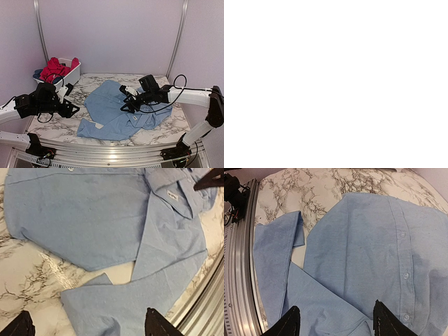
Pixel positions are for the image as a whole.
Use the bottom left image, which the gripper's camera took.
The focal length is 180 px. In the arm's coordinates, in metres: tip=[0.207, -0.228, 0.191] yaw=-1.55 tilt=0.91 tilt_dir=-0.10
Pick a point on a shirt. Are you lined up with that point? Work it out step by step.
Shirt: pixel (78, 208)
Where the gripper would land, going straight down: (72, 315)
Gap right in the picture ≈ 0.010 m
Gap up in the picture ≈ 0.197 m
Picture right, in the arm's axes = (cos(yaw), sin(yaw)) = (cos(-1.55), sin(-1.55)) = (0.021, -1.000)
Picture up, in the arm's axes = (-sin(yaw), cos(yaw)) = (1.000, 0.021)
Move = gap right * picture right + gap up * picture up = 0.010 * (0.021, -1.000) + 0.197 * (1.000, 0.021) = (0.197, -0.006) m
New position = tip + move = (0.207, -0.228) + (0.197, -0.006) = (0.404, -0.234) m
Length of the move = sqrt(0.197^2 + (-0.006)^2) = 0.197 m
Lined up (within 0.02 m)? 0.197 >= 0.02, so no
